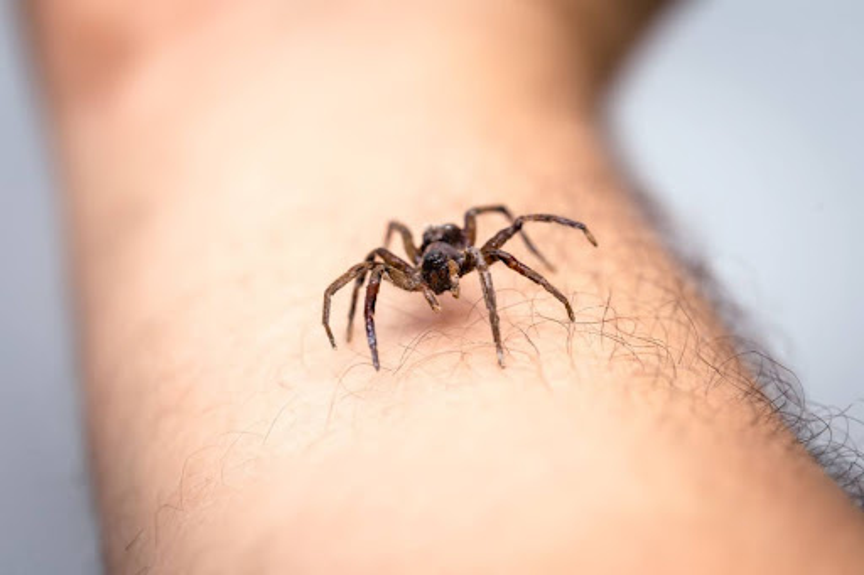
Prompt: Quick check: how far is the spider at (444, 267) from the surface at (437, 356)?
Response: 21 millimeters

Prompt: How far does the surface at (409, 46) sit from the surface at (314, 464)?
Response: 72 millimeters

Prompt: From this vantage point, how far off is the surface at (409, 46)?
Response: 166 millimeters

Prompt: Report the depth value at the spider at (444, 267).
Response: 137 millimeters

